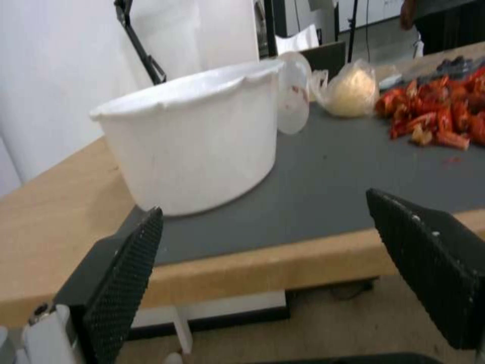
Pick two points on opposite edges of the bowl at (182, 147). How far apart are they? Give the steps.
True size ≈ 17.5 cm
Endpoints: (120, 167), (277, 117)
Apparent size = sqrt((277 - 120)^2 + (167 - 117)^2) = 165 px
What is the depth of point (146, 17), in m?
0.758
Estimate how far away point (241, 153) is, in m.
0.246
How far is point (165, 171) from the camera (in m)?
0.236
